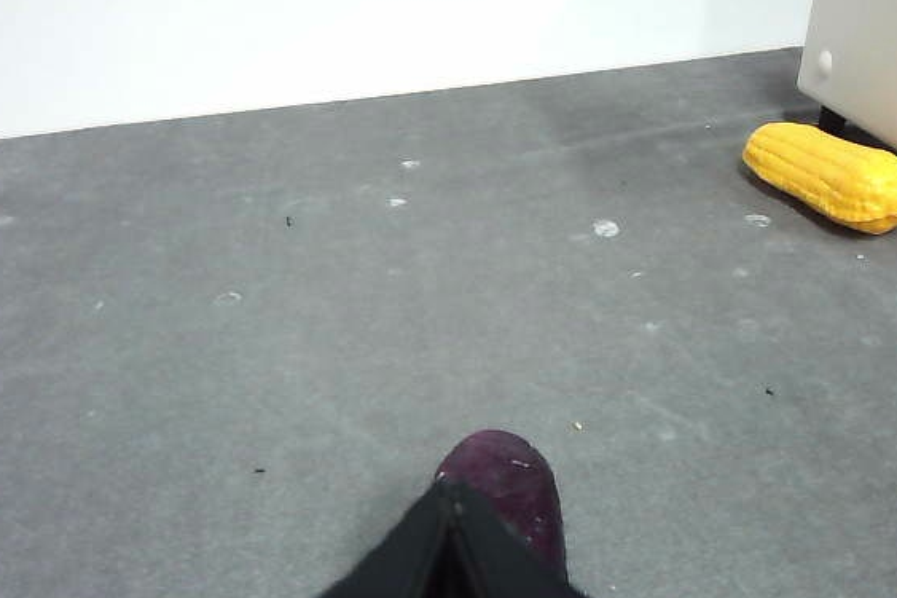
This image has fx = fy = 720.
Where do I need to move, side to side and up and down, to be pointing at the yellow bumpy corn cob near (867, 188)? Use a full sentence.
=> Before approaching the yellow bumpy corn cob near (867, 188), the arm must first move 22.6 cm right and 1.9 cm up.
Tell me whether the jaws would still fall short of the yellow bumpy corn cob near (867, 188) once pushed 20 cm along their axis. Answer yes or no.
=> yes
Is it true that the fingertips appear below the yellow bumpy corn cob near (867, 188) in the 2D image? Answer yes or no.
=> Yes.
